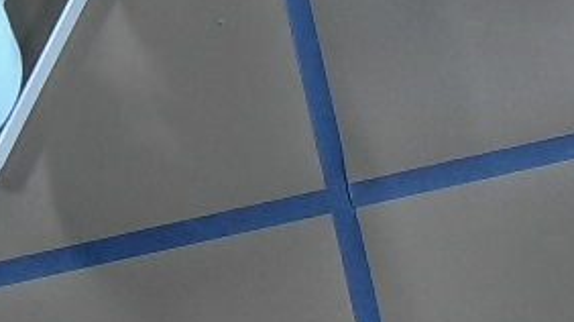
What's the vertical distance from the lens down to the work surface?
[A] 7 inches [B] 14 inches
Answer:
B
